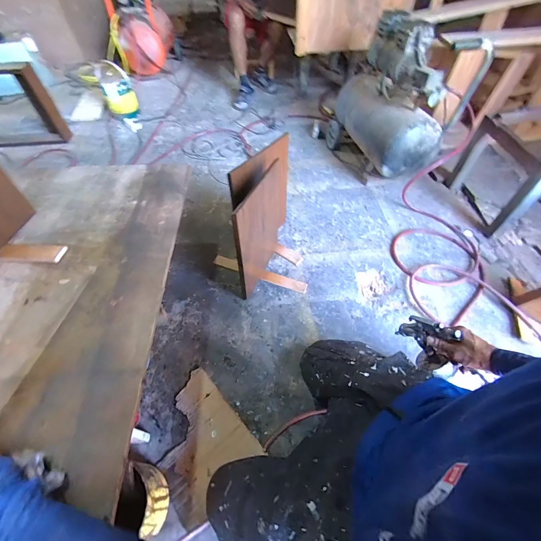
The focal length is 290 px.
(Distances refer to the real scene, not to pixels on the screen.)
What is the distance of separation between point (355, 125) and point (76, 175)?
47.82 inches

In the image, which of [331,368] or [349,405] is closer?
[349,405]

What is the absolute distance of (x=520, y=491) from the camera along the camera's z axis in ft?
0.595

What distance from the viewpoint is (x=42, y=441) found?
0.405m

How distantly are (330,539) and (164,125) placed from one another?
2077 mm

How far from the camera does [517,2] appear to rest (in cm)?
148.6

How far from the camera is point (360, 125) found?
137.1 cm

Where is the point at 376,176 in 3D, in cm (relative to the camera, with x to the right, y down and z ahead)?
(52.2, -46.1, 142.4)

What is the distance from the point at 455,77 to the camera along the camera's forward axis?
121.1cm

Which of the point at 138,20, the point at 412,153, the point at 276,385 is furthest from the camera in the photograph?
the point at 138,20

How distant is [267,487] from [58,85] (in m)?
2.829

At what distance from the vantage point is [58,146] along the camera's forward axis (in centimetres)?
162.5

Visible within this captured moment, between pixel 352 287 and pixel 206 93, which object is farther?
pixel 206 93

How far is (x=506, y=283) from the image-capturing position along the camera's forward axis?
112.1 centimetres

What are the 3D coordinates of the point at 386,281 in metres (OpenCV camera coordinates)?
(0.440, 0.040, 1.100)

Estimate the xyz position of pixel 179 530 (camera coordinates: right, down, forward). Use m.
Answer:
(-0.207, 0.591, 0.659)

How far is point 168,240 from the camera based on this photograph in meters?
0.634

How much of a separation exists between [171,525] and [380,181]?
1.506m

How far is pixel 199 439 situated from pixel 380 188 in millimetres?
1303

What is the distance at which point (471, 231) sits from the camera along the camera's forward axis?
1.290 m

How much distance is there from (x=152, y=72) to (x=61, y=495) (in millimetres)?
2590

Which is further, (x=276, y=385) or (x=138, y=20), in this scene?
(x=138, y=20)

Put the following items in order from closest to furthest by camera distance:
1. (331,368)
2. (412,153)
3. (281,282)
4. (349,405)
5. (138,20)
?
(349,405), (331,368), (281,282), (412,153), (138,20)
